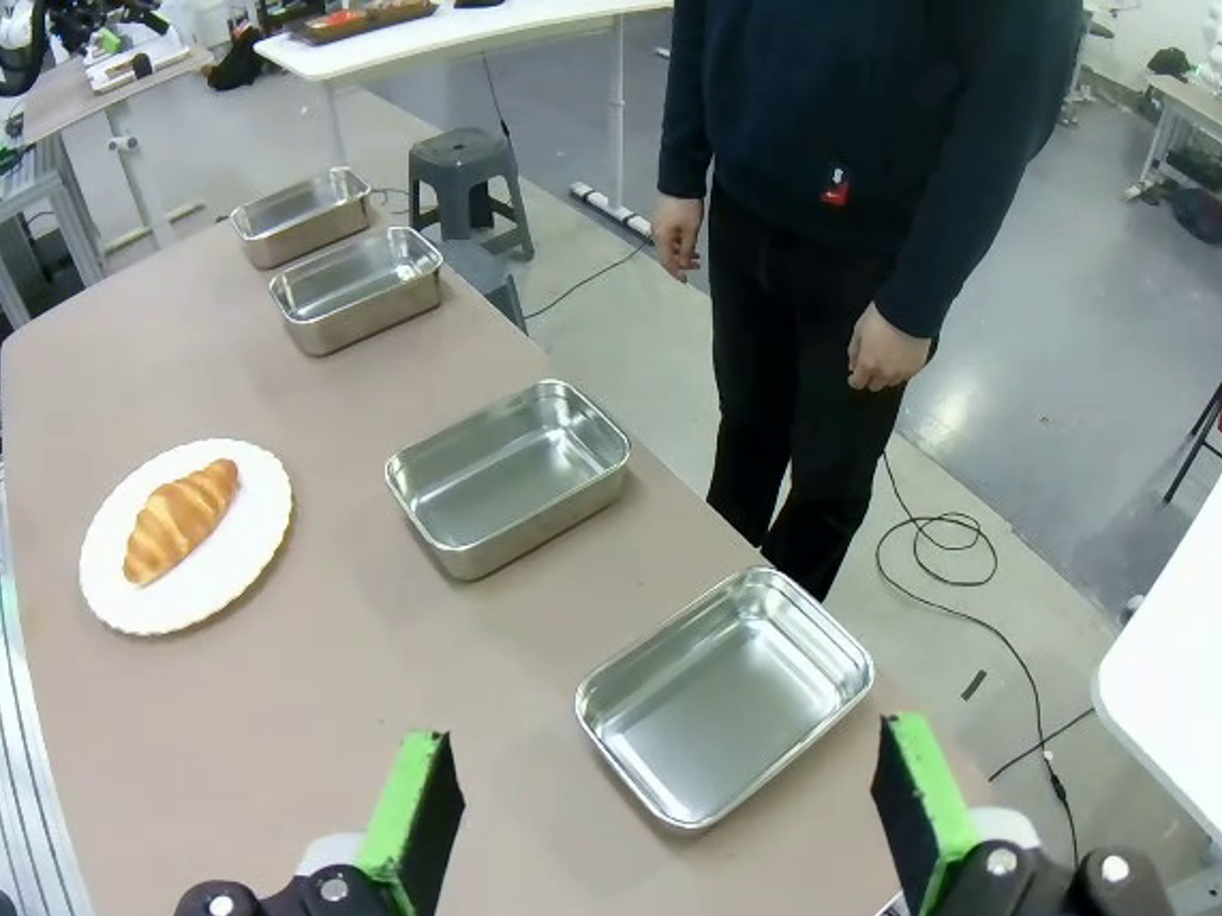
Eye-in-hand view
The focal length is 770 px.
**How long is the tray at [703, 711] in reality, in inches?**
7.3

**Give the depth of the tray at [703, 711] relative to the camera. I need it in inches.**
21.4

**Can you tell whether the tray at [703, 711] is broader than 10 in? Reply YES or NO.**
NO

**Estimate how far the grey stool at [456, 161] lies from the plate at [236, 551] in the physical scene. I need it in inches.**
73.8

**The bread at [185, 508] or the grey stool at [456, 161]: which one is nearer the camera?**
bread

